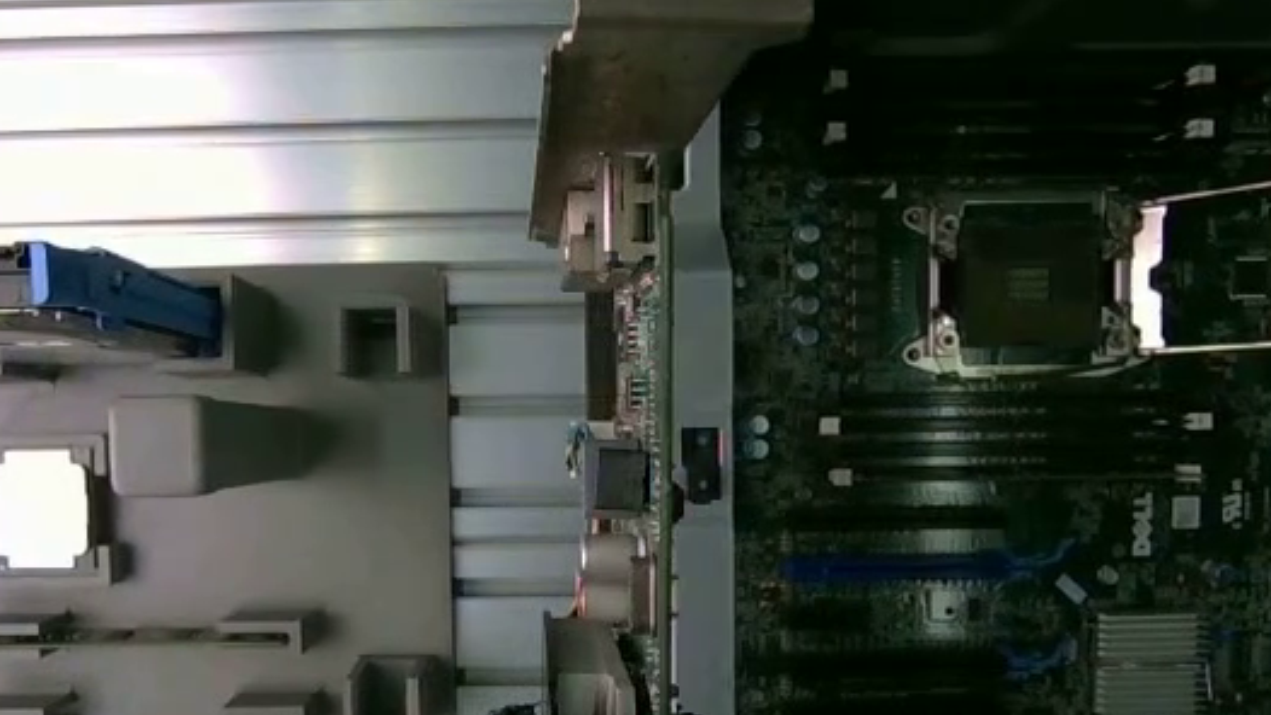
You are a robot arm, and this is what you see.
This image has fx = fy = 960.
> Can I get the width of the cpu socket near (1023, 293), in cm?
I'd say 8 centimetres.
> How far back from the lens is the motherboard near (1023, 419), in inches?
Roughly 15 inches.
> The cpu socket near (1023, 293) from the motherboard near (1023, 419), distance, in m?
About 0.05 metres, straight-line.
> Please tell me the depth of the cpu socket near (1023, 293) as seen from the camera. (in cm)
Approximately 38 centimetres.
